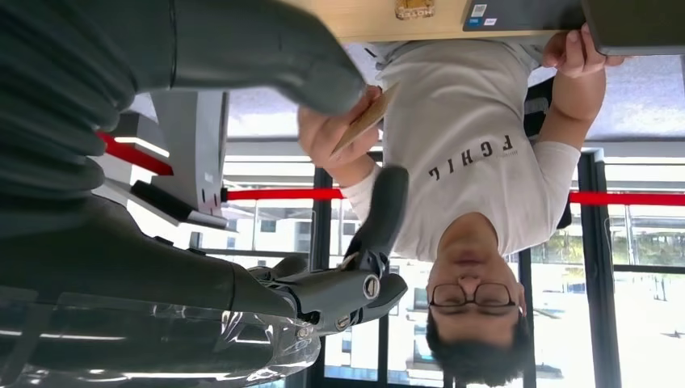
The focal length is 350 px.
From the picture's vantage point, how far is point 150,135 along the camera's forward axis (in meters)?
2.98

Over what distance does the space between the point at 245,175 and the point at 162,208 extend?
3159 mm

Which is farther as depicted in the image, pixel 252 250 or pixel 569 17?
pixel 252 250

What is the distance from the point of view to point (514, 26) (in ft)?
1.72

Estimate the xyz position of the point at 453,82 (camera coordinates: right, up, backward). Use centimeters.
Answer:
(25.3, 26.2, -78.0)

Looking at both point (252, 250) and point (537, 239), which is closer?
point (537, 239)

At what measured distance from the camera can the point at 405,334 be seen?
10.344 feet

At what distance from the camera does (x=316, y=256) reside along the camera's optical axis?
151.12 inches

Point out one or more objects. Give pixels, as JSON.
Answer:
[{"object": "tan card", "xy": [367, 120]}]

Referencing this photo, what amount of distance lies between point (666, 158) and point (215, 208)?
326.6cm

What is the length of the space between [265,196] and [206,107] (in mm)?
447

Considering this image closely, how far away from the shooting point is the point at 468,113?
774 millimetres

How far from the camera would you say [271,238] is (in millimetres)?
3903

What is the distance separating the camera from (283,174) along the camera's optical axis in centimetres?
409.3

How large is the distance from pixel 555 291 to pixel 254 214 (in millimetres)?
3046

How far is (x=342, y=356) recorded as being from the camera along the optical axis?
10.348 feet

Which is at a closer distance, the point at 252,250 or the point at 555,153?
the point at 555,153

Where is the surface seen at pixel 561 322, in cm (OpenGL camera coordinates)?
(187.8, -105.5, -293.9)
